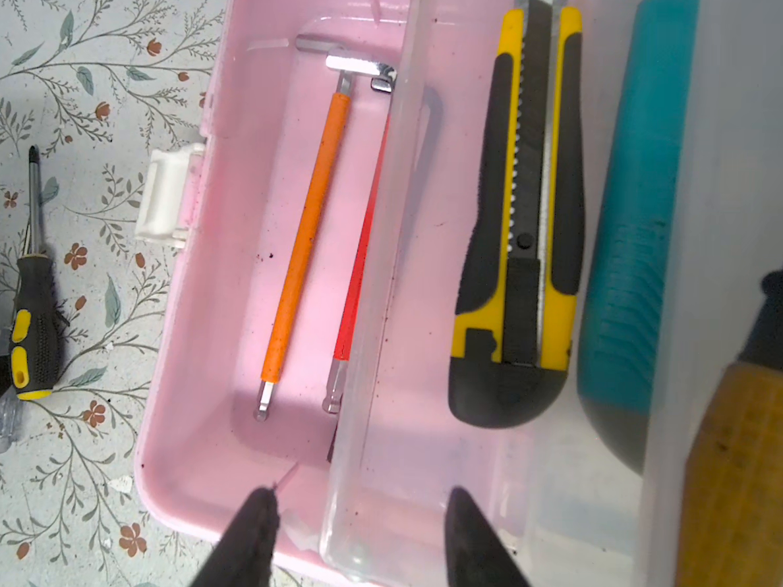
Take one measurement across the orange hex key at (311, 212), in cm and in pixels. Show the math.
Actual size ≈ 19.3 cm
Edge pixels: (259, 419), (348, 72)
Apparent size = √((348 - 259)² + (419 - 72)²) = 358 px
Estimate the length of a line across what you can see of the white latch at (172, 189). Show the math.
Actual size ≈ 4.8 cm
Edge pixels: (161, 243), (181, 148)
Apparent size = √((181 - 161)² + (243 - 148)²) = 97 px
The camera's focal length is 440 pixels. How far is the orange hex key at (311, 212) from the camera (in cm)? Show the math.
Depth = focal length · actual size / apparent size = 440 · 19.3 / 358 = 23.7 cm
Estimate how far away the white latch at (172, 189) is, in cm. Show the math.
Depth = focal length · actual size / apparent size = 440 · 4.8 / 97 = 21.8 cm
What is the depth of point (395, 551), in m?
0.151
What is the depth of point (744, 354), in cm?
10.7
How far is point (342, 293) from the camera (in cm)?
25.1
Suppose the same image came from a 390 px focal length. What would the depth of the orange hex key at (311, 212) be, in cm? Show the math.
Depth = focal length · actual size / apparent size = 390 · 19.3 / 358 = 21.0 cm
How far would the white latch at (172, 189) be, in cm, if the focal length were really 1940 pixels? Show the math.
Depth = focal length · actual size / apparent size = 1940 · 4.8 / 97 = 96.0 cm
